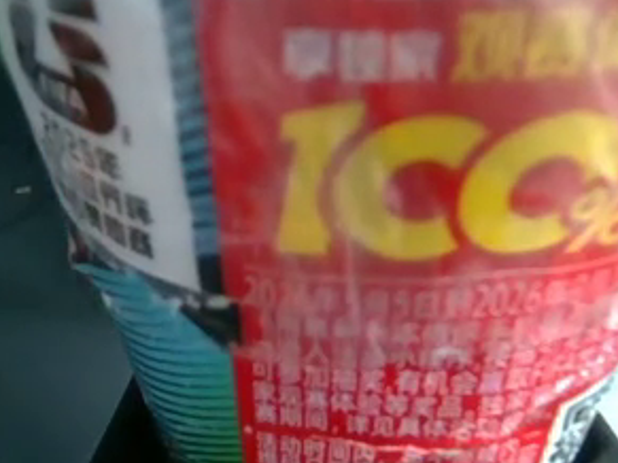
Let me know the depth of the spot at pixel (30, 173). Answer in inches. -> 15.7 inches
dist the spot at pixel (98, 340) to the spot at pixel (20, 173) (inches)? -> 4.5 inches
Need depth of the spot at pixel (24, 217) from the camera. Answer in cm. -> 40.7 centimeters
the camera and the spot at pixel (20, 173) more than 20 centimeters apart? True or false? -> true
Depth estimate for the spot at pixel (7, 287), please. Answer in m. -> 0.362 meters
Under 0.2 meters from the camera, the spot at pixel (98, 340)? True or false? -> false
